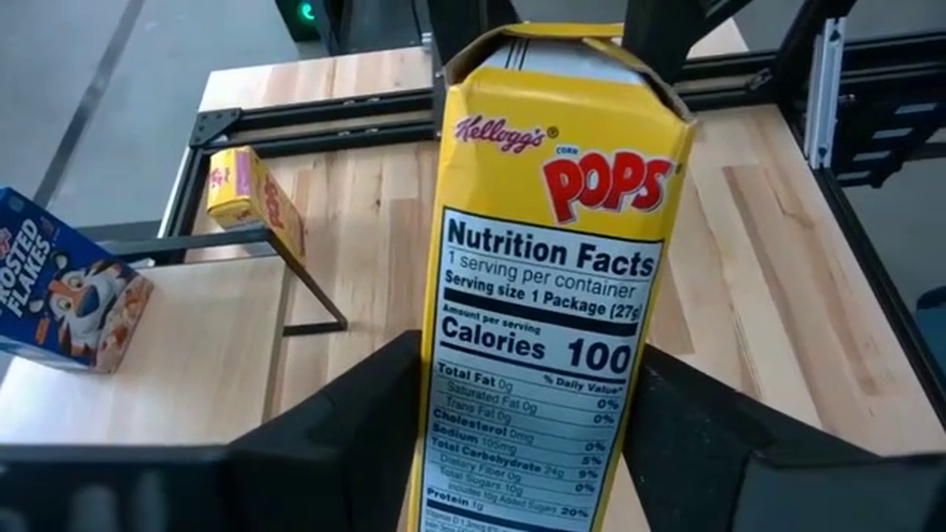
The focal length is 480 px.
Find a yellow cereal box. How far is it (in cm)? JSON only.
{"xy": [569, 126], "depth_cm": 7.0}
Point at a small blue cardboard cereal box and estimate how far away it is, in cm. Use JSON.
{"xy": [74, 294], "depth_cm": 29.9}
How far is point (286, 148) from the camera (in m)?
0.614
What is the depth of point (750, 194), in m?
0.531
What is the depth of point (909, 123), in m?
0.615
